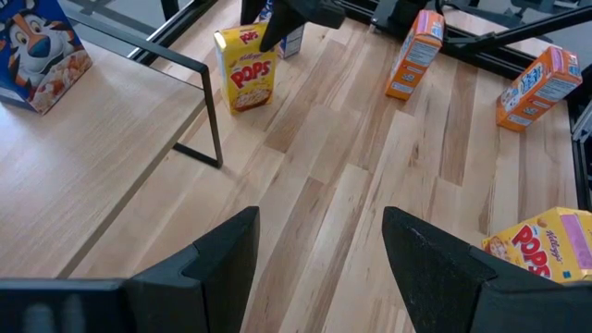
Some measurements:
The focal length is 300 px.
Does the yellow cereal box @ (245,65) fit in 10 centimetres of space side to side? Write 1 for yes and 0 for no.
1
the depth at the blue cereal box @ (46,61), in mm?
246 millimetres
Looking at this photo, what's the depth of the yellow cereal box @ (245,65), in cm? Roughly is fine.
40 centimetres
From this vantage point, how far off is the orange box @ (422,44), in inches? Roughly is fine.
17 inches
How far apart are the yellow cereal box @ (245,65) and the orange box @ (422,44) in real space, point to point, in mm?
261 millimetres
